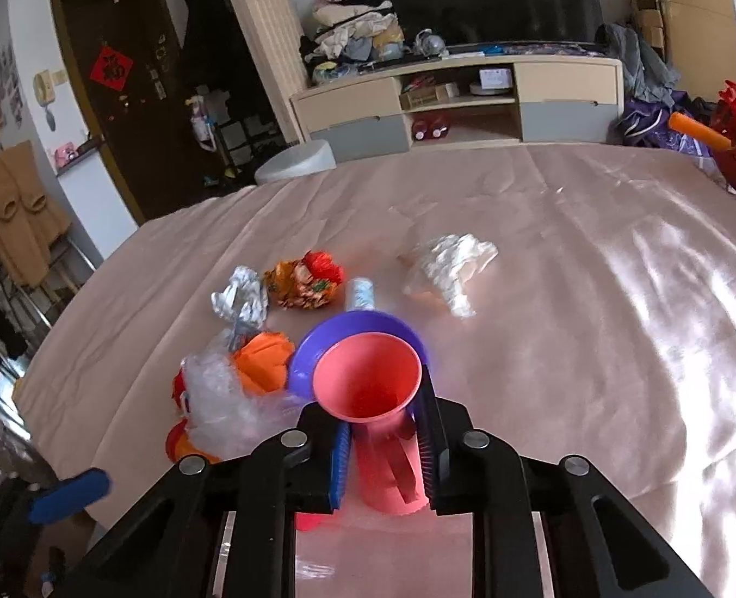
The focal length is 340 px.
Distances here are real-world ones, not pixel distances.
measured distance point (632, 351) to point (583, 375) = 38 mm.
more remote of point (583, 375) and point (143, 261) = Point (143, 261).
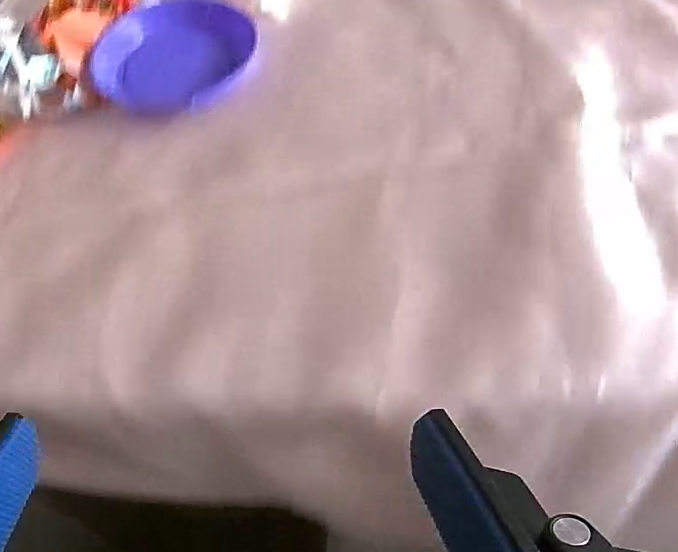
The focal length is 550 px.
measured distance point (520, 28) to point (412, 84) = 68 mm.
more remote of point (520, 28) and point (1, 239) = Point (520, 28).
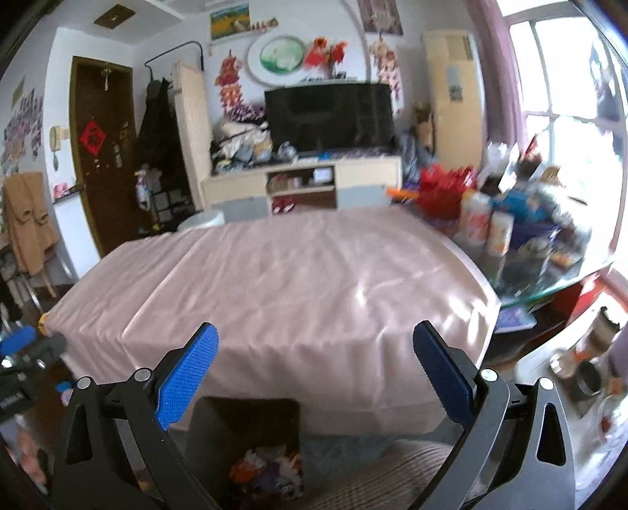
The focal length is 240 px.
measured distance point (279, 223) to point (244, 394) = 474 mm.
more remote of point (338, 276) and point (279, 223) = Point (279, 223).
